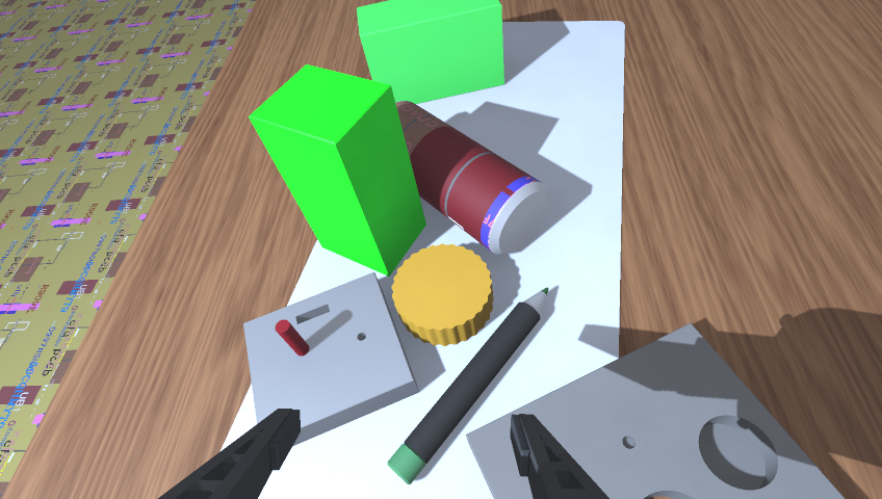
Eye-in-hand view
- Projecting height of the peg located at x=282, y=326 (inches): 1.2 inches
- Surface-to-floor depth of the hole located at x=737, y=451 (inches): 0.5 inches
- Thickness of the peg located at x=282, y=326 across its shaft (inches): 0.3 inches
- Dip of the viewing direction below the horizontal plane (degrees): 53 deg
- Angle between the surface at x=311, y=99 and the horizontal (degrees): 0 deg
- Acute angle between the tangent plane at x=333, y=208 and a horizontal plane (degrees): 90 deg
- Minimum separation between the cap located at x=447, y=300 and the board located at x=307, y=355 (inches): 0.2 inches
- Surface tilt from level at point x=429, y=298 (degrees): 0 deg
